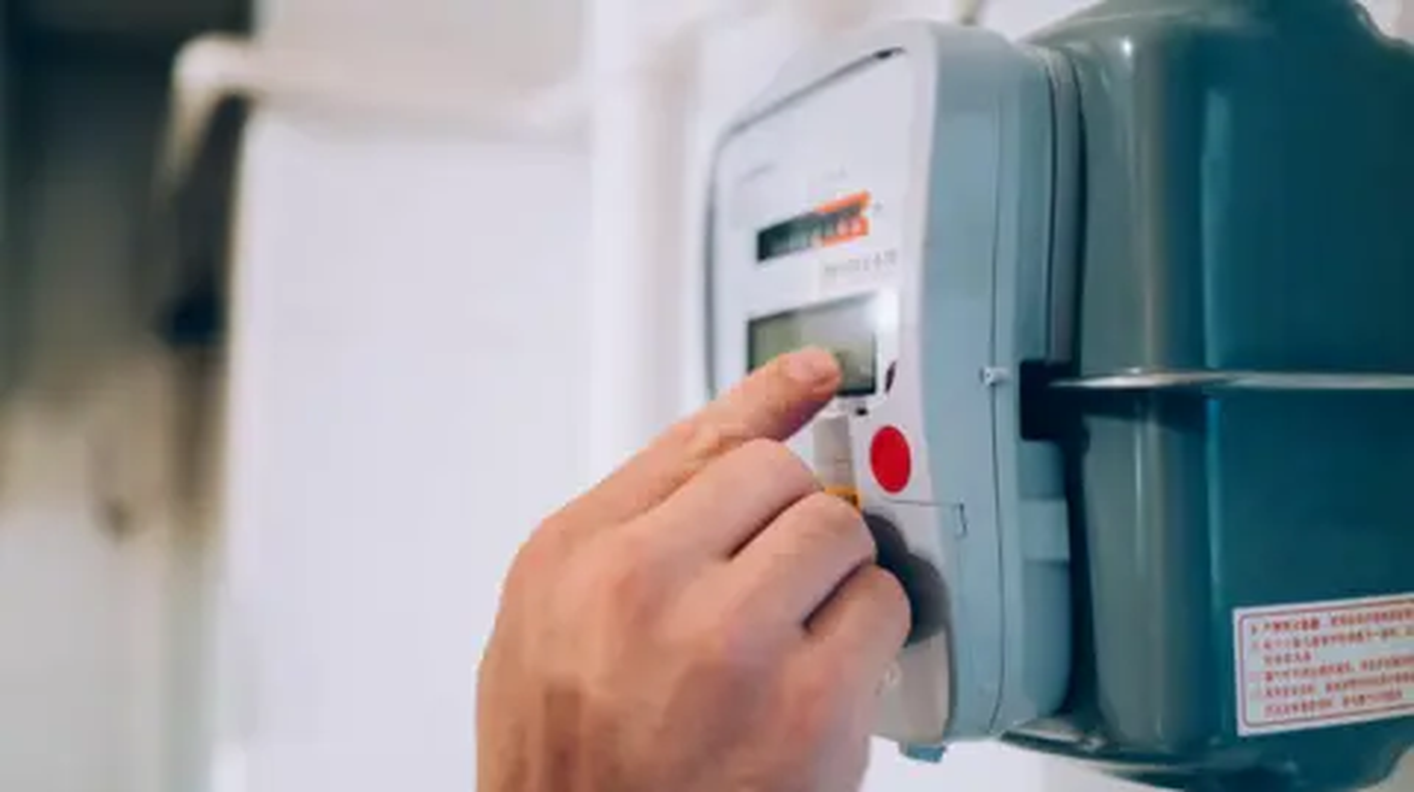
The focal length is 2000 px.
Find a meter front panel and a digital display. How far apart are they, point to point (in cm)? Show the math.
Meter front panel: pixel (846, 307), depth ≈ 53.4 cm
Digital display: pixel (829, 337), depth ≈ 54.3 cm
Gap in the image plane ≈ 0.9 cm
Depth gap = 54.3 − 53.4 = 0.9 cm
Total distance = √(gap in the image plane² + depth gap²) = √(0.9² + 0.9²) = 1.3 cm
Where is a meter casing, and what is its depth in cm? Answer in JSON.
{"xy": [932, 334], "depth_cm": 50.1}
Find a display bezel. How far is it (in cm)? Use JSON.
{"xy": [823, 310], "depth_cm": 54.8}
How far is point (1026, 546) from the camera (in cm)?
50.5
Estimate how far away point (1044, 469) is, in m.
0.510
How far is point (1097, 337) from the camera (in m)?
0.501
